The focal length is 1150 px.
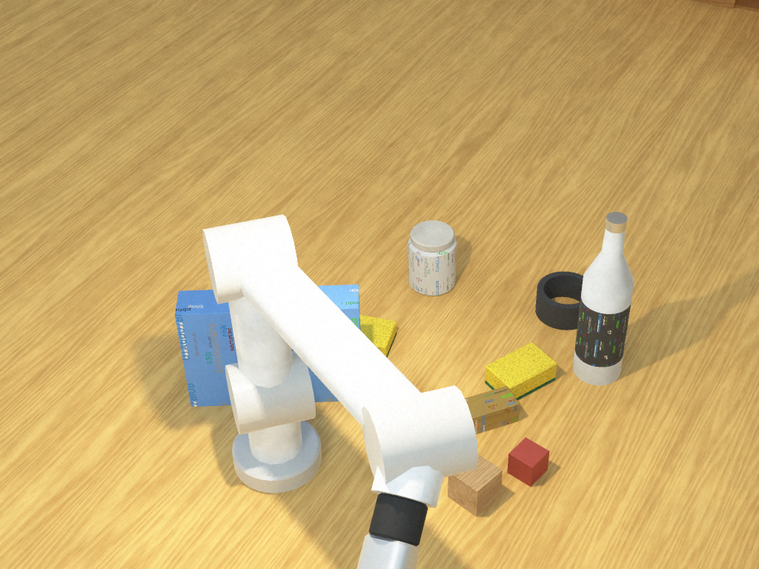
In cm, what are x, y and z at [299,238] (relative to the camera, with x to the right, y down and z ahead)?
(-14.8, -8.6, 214.1)

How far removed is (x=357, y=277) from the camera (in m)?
2.048

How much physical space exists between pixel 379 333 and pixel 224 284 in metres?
0.466

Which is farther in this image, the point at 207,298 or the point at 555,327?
the point at 555,327

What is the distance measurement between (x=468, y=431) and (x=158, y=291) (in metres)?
0.913

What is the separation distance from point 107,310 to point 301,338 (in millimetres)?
709

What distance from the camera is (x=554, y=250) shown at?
2095 millimetres

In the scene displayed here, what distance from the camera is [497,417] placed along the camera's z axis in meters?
1.743

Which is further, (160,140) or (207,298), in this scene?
(160,140)

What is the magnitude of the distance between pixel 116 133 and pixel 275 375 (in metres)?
1.060

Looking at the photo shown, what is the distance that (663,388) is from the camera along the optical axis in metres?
1.816

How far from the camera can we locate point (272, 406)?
1.579 metres

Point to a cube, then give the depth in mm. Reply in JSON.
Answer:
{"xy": [476, 487], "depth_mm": 1599}

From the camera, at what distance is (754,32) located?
8.945ft

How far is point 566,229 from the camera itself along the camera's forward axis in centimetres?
214.4

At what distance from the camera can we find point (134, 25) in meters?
2.825

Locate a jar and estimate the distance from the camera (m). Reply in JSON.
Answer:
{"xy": [432, 258], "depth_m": 1.943}

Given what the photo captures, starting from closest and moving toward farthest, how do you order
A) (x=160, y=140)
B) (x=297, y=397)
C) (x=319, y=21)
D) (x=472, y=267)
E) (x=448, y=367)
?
(x=297, y=397), (x=448, y=367), (x=472, y=267), (x=160, y=140), (x=319, y=21)

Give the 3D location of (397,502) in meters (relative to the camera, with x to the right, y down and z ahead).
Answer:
(0.020, 0.240, 1.264)
